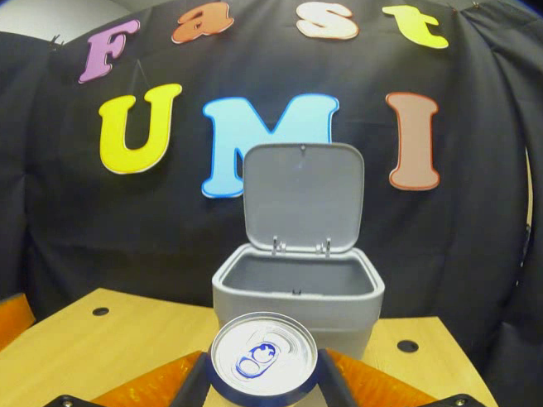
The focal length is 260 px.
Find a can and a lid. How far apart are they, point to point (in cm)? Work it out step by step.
Can: at (264, 348), depth ~ 13.7 cm
Lid: at (301, 179), depth ~ 39.5 cm
Offset in the image plane ~ 18.7 cm
Depth offset = 39.5 - 13.7 = 25.8 cm
Straight-line distance = sqrt(offset in the image plane**2 + depth offset**2) = sqrt(18.7**2 + 25.8**2) = 31.9 cm
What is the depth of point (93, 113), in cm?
65.9
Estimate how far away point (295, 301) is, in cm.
24.6
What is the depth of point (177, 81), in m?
0.606
